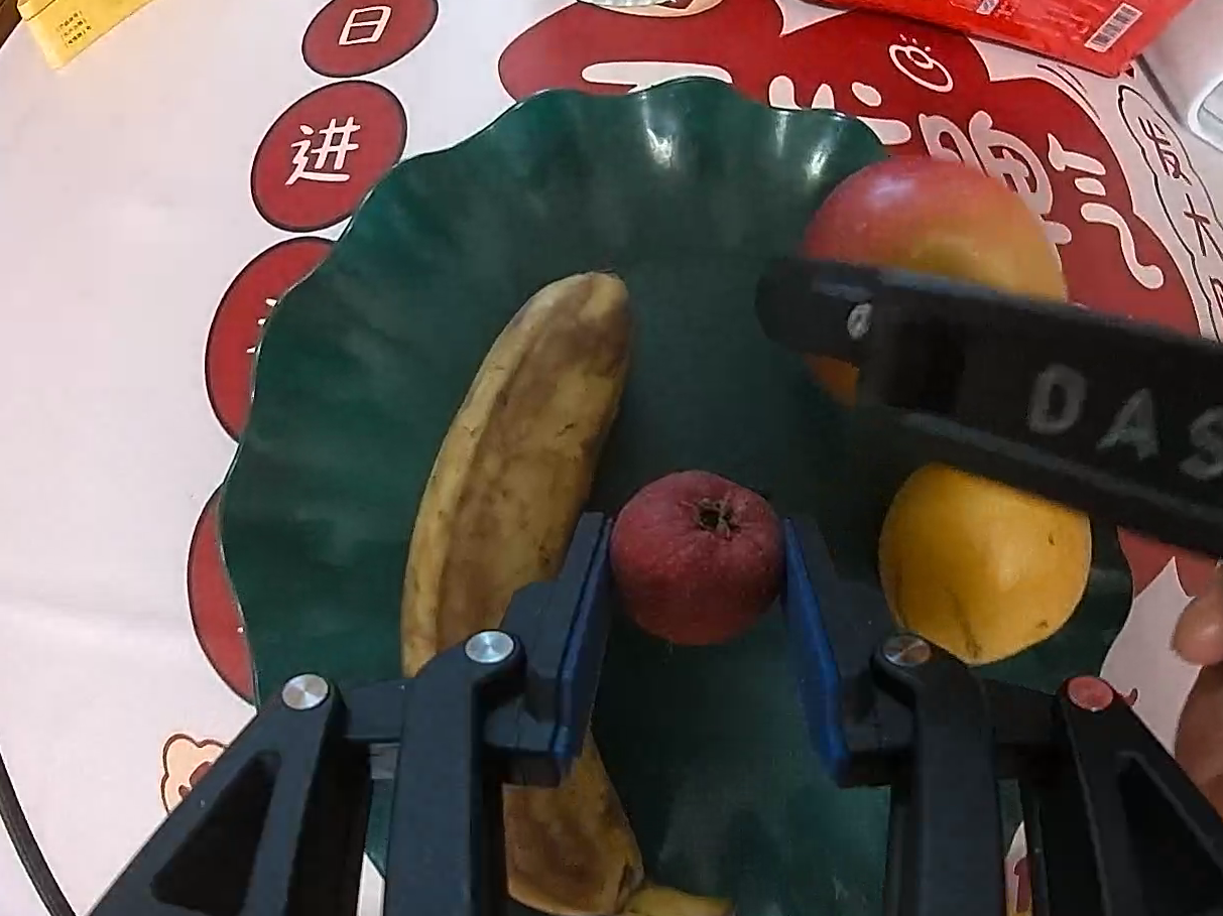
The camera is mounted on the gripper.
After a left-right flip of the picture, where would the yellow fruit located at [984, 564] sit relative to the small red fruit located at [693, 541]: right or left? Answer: left
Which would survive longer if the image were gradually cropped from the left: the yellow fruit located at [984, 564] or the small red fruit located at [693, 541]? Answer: the yellow fruit
